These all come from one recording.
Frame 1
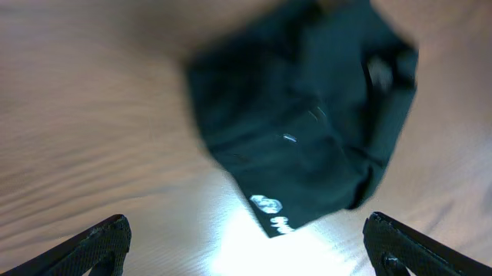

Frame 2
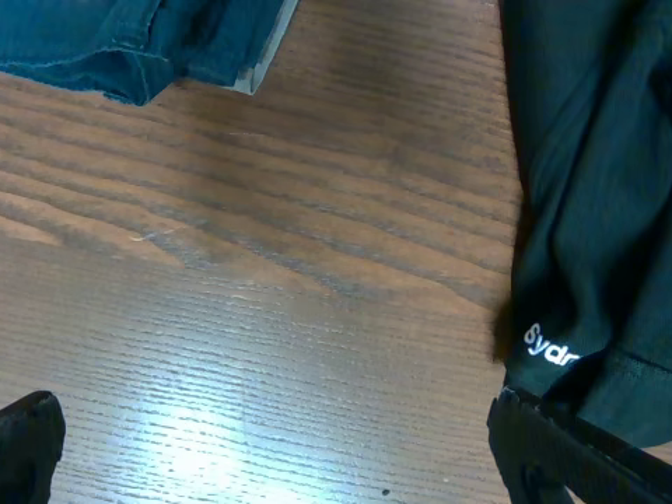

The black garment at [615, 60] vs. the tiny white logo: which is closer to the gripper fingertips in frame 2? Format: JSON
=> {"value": "tiny white logo"}
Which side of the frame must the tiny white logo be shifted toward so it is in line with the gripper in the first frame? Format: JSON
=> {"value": "left"}
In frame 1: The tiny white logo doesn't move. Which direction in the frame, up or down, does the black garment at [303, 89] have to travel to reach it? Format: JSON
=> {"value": "down"}
